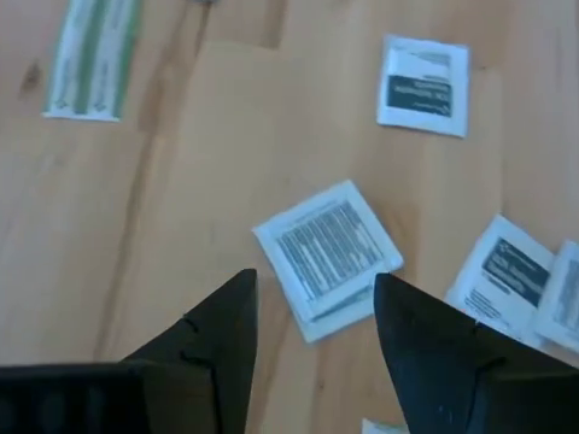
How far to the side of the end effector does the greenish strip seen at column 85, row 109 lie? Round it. left by 0.12 meters
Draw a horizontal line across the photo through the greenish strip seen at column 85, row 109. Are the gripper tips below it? yes
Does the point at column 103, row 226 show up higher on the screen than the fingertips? yes
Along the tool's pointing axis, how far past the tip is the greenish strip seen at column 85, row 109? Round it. 0.12 meters
